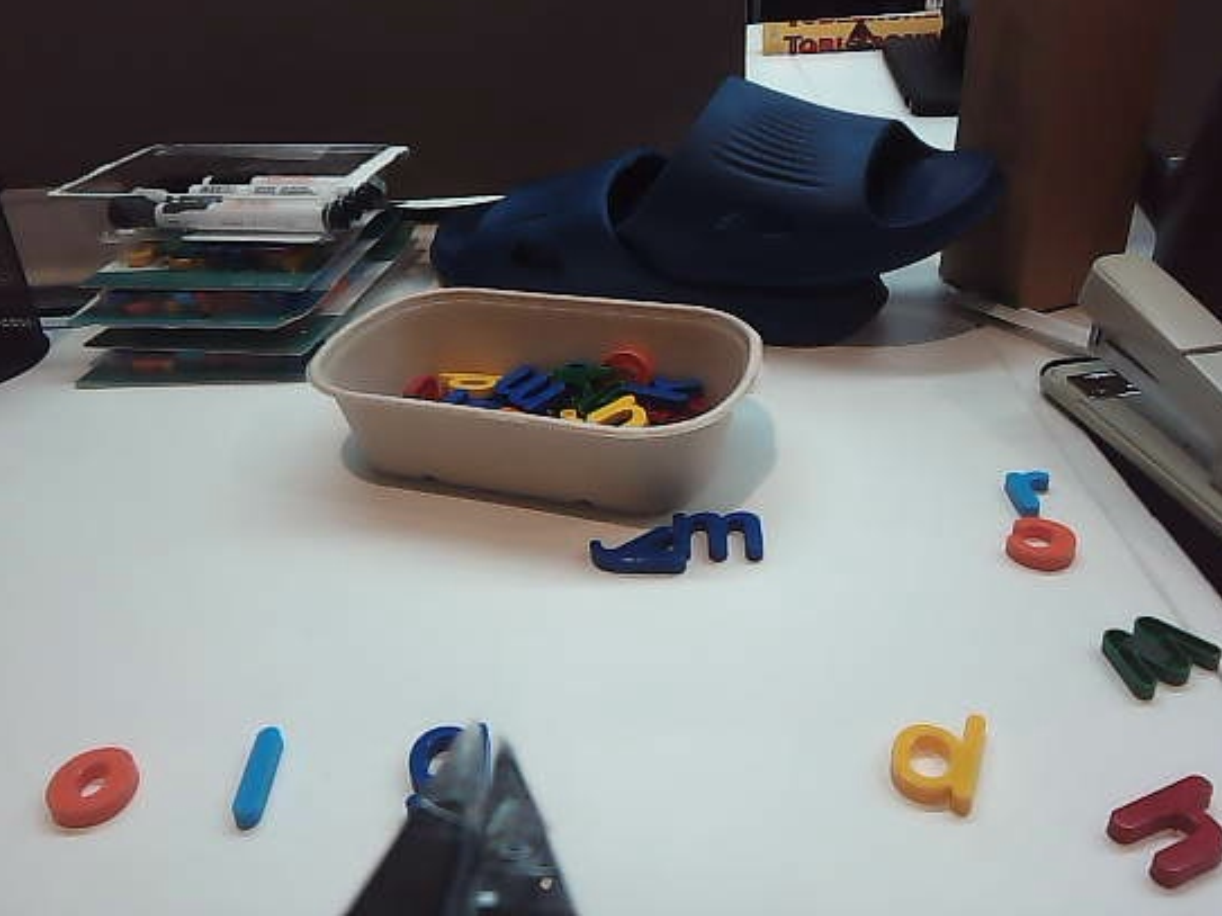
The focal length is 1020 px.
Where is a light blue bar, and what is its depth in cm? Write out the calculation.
Location: (257, 777)
Edge pixels: (241, 829), (275, 727)
Apparent size = sqrt((275 - 241)^2 + (829 - 727)^2) = 108 px
Real size ≈ 3.2 cm
Distance from the camera = focal length * real size / apparent size = 1020 * 3.2 / 108 = 30.2 cm
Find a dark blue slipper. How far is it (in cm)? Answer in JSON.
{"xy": [746, 208], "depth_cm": 50.3}
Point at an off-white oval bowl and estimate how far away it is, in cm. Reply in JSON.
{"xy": [529, 417], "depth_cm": 38.4}
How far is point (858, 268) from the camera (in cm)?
49.4
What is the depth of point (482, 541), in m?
0.40
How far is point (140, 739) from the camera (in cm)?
32.0
